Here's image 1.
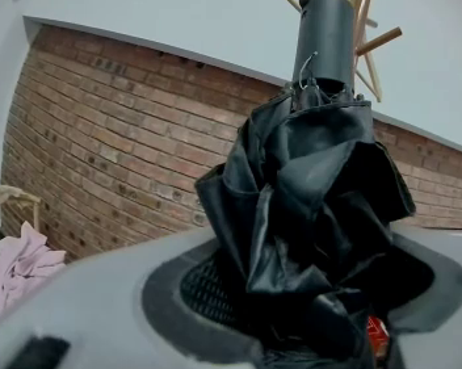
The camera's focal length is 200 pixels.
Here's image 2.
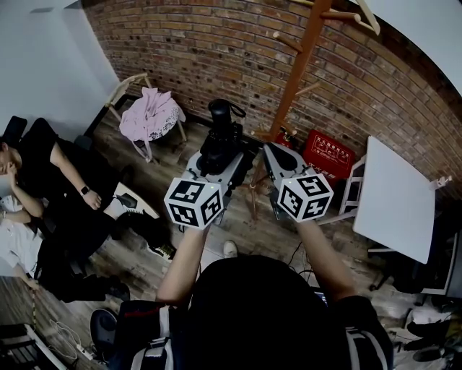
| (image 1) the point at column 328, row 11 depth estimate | 7.0 cm |
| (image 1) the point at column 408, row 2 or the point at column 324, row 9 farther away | the point at column 408, row 2 |
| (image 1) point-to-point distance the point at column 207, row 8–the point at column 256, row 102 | 40.8 cm |
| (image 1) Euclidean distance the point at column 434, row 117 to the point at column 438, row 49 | 35.0 cm |
